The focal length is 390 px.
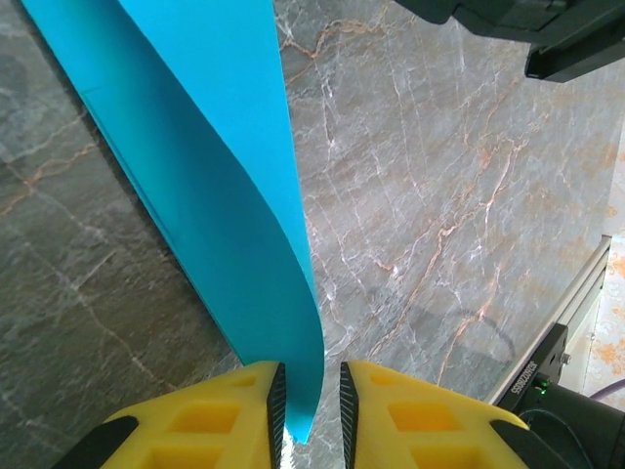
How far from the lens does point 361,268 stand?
131mm

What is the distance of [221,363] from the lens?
0.319ft

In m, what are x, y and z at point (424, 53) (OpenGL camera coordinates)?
(0.040, 0.062, -0.130)

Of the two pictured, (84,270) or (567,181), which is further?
(567,181)

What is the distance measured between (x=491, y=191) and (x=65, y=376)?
0.192 m

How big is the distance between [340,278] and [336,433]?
0.061m

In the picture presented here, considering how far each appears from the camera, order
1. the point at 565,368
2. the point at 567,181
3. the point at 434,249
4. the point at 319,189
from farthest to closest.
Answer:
1. the point at 565,368
2. the point at 567,181
3. the point at 434,249
4. the point at 319,189

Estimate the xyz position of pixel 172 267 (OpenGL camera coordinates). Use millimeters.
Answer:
(-29, -7, -83)

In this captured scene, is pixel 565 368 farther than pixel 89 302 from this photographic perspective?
Yes

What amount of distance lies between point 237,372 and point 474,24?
0.083m

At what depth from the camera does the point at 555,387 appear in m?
0.306

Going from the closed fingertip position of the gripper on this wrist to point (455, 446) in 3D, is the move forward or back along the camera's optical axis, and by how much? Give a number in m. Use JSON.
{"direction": "back", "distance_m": 0.036}

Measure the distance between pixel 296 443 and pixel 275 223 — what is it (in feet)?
0.276

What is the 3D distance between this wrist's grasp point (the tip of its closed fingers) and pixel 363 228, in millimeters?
52

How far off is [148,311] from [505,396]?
304 mm

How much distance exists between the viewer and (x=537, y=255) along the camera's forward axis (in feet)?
0.907

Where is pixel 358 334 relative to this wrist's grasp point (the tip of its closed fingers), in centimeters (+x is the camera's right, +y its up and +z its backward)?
(1.7, -0.1, -4.4)

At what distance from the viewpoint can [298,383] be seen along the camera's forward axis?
0.096m

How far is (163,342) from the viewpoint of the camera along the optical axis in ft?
0.278

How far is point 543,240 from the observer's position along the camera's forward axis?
0.916 ft

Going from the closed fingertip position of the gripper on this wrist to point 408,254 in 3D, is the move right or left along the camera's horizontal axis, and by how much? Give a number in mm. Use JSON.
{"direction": "right", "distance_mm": 38}

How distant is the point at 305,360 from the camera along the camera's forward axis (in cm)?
9.3

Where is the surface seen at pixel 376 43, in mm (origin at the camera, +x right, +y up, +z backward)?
(20, 57, -113)

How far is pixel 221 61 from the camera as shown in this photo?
0.231 feet

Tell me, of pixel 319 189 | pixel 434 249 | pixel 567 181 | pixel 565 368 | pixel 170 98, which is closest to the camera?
pixel 170 98

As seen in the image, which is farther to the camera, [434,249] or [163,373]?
[434,249]
